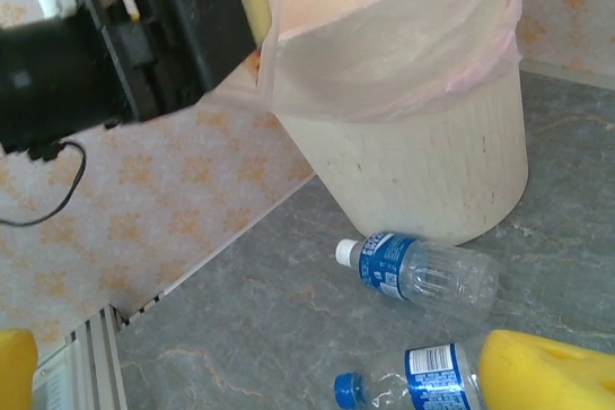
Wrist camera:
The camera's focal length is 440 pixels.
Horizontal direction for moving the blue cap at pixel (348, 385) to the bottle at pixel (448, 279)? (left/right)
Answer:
right
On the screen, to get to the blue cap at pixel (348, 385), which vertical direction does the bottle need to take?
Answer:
down
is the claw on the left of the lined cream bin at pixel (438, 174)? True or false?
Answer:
true
